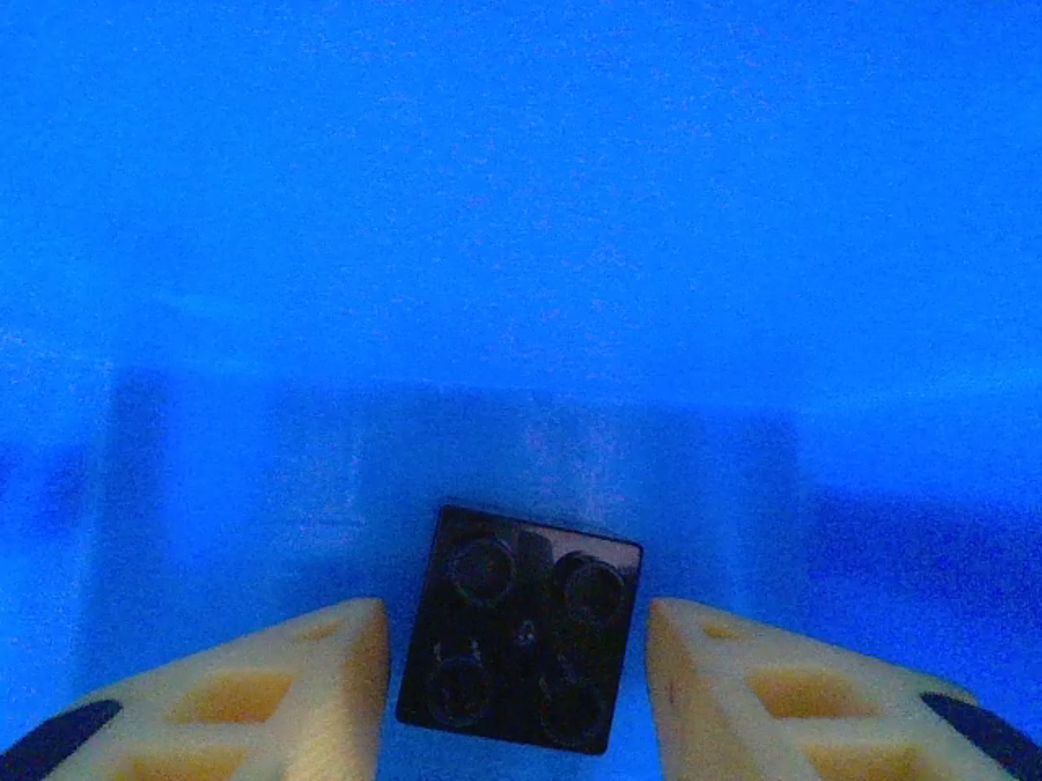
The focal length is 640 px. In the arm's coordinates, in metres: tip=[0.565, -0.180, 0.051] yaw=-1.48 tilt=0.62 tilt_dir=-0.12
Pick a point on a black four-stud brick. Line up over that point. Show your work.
Black four-stud brick: pixel (521, 625)
Where the gripper would land: (512, 628)
Gap right in the picture ≈ 0.001 m
Gap up in the picture ≈ 0.000 m
Picture right, in the arm's axes = (cos(yaw), sin(yaw)) = (cos(-1.48), sin(-1.48)) = (0.091, -0.996)
Picture up, in the arm's axes = (-sin(yaw), cos(yaw)) = (0.996, 0.091)
Move = gap right × picture right + gap up × picture up = 0.001 × (0.091, -0.996) + 0.000 × (0.996, 0.091) = (0.000, -0.001) m
New position = tip + move = (0.565, -0.180) + (0.000, -0.001) = (0.565, -0.181) m
Length of the move = √(0.000² + (-0.001)²) = 0.001 m
Lined up already (within 0.02 m)? 0.001 < 0.02, so yes
